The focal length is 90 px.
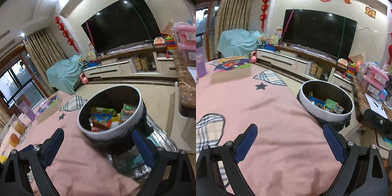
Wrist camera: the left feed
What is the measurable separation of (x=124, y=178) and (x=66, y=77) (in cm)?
197.9

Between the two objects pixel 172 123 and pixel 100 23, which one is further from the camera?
pixel 100 23

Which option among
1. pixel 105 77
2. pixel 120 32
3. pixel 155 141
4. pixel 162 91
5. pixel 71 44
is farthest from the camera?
pixel 71 44

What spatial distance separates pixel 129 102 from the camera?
1.065 feet

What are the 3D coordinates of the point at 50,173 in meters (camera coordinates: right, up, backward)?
(-0.135, -0.211, -0.171)

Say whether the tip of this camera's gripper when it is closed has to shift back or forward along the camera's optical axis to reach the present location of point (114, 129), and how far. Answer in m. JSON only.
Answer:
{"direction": "forward", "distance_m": 0.051}

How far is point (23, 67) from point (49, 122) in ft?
11.072

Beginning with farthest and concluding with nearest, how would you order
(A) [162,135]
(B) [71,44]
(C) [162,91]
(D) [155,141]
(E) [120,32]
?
1. (B) [71,44]
2. (E) [120,32]
3. (C) [162,91]
4. (A) [162,135]
5. (D) [155,141]

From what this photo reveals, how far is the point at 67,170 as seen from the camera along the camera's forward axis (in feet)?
0.553

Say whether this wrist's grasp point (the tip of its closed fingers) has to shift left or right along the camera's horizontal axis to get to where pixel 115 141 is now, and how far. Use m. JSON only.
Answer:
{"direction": "right", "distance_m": 0.038}

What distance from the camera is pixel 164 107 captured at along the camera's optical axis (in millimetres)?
689

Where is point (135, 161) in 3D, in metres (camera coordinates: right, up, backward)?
(0.148, -0.244, -0.277)

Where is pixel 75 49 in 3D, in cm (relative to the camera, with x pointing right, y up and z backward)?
(-54.6, 120.3, -202.7)

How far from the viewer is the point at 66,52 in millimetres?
2527

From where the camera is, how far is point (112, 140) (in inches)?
7.13

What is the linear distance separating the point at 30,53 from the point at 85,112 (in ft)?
9.225

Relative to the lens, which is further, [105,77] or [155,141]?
[105,77]

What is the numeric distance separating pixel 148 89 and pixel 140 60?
1.374ft

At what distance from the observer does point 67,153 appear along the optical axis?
21.4cm

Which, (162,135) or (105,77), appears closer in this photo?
(162,135)

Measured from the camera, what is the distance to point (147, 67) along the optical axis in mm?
1099

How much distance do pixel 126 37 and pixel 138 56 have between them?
1.088 ft

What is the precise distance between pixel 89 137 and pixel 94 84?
1.729 m

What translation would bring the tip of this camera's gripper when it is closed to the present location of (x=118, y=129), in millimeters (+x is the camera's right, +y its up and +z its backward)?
(41, -18, -50)

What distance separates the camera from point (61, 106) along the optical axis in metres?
0.503

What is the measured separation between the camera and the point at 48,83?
7.939ft

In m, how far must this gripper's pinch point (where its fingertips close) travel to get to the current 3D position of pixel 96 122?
0.143
